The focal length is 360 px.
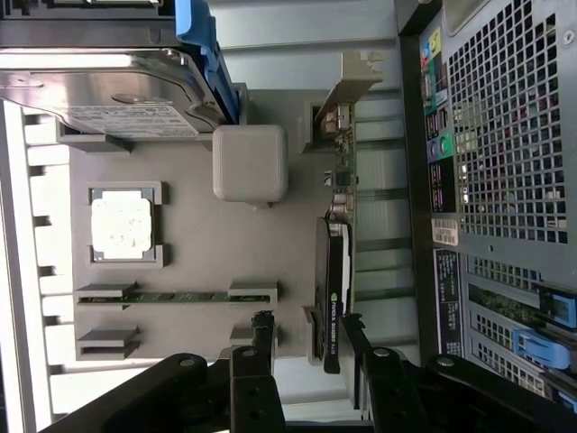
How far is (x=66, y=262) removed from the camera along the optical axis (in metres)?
0.280

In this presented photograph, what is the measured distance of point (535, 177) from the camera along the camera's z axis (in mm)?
156

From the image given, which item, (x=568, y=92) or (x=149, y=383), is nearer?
(x=149, y=383)

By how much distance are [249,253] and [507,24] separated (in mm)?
209

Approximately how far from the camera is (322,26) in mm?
277

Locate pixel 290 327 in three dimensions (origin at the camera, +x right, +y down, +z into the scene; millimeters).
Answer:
(3, 83, 278)

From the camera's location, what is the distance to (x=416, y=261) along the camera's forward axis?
0.268 meters

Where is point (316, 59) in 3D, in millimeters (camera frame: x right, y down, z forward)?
(23, -126, 278)

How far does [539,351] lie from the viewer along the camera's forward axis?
152 millimetres

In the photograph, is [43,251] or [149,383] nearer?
[149,383]

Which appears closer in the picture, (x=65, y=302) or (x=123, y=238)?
(x=123, y=238)

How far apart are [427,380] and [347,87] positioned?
0.421 feet

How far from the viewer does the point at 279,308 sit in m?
0.277

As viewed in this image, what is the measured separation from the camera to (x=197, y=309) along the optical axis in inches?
10.83

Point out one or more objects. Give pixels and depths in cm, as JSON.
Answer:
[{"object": "grey tray", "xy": [188, 271], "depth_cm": 27.4}, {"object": "gpu", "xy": [334, 271], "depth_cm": 20.1}]

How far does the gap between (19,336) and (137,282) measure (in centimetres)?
10.8

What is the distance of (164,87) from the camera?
15.0 centimetres

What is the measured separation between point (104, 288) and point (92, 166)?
9.3 centimetres
